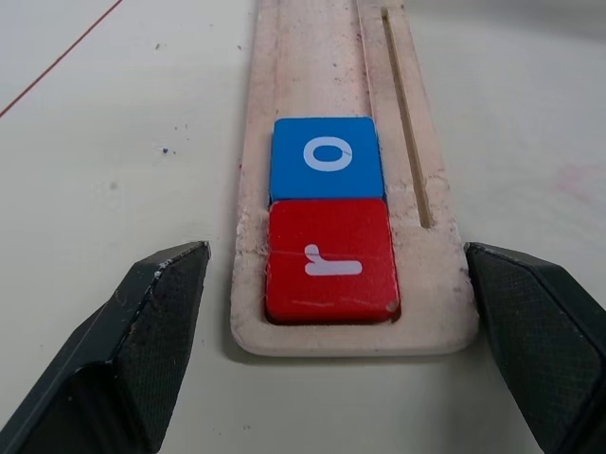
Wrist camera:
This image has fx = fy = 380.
Q1. How far does the camera sit from the point at (278, 305)?
A. 2cm B. 4cm C. 8cm D. 1cm
A1. C.

Q2. Compute the depth difference, the point at (494, 199) minus the point at (124, 396).
A. 9cm B. 6cm C. 5cm D. 3cm
A2. C.

Q3. Depth reading at the point at (458, 244)?
A. 5cm B. 10cm C. 20cm
A3. B.

Q4. Depth reading at the point at (532, 360)?
A. 7cm B. 14cm
A4. A.

Q5. How long would a straight line from the point at (494, 199) to the point at (532, 360) be?
A. 10cm B. 21cm C. 2cm D. 5cm
A5. D.

Q6. how far is it the point at (278, 305) to the point at (449, 331)
A. 4cm B. 8cm C. 2cm D. 1cm
A6. A.

